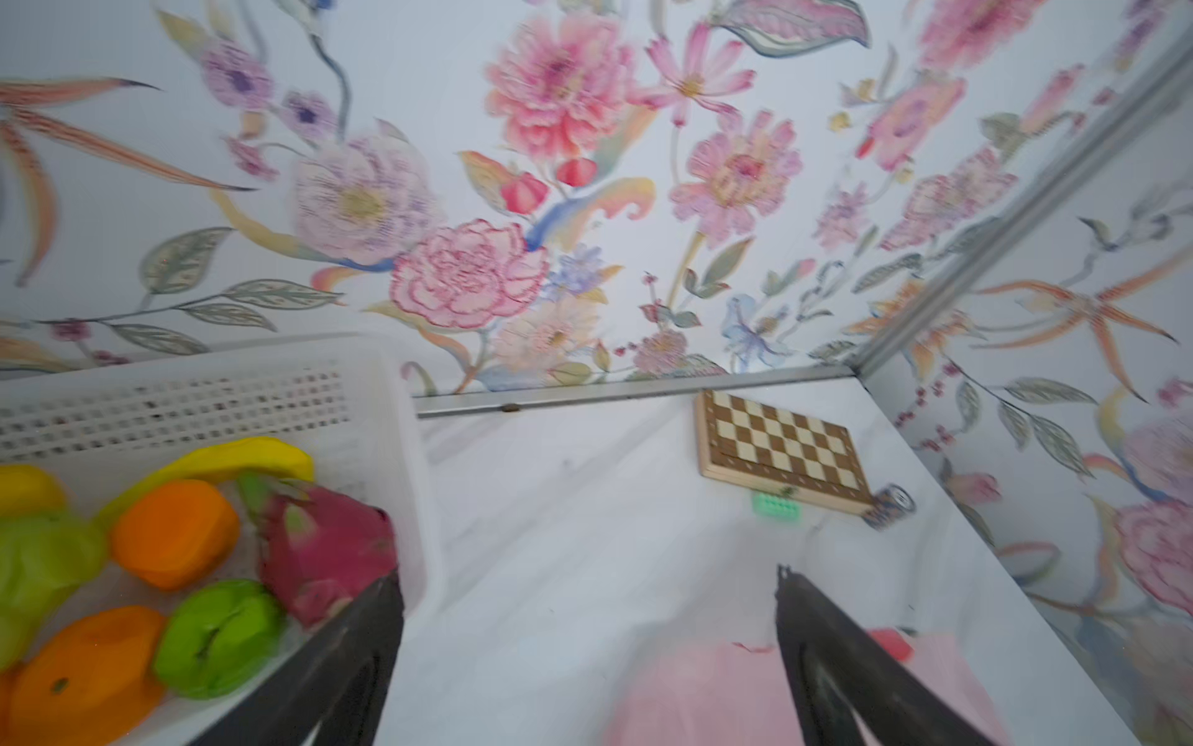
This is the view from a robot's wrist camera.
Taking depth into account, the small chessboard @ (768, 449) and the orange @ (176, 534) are 0.609 m apart.
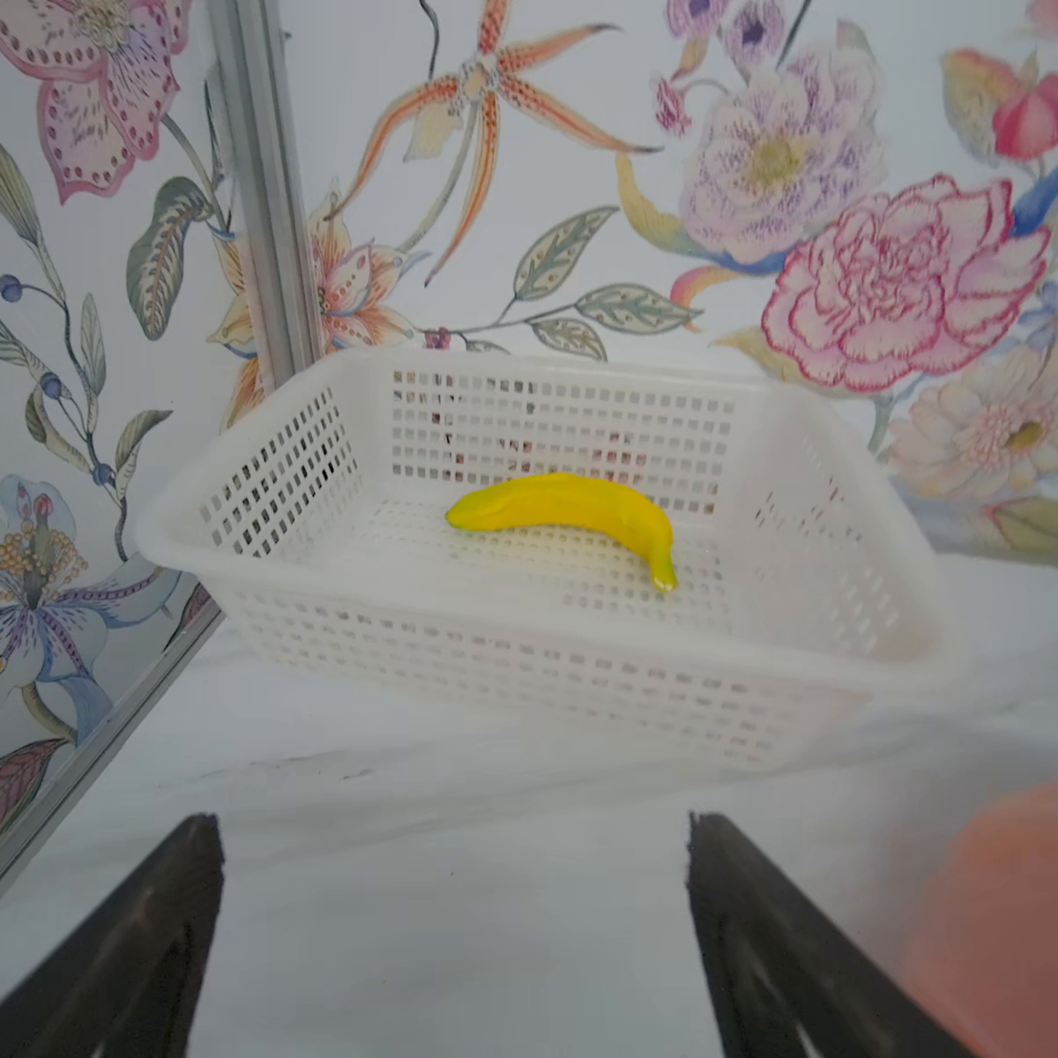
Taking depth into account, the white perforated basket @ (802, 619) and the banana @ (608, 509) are 0.141 m apart.
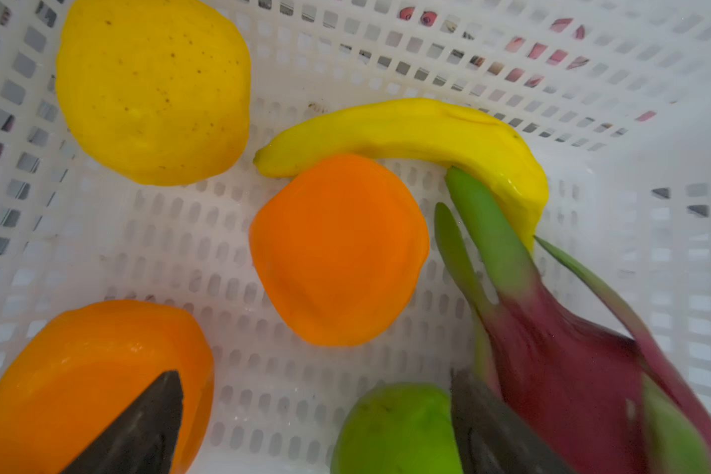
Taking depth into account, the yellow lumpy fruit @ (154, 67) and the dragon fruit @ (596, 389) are 0.181 m apart.
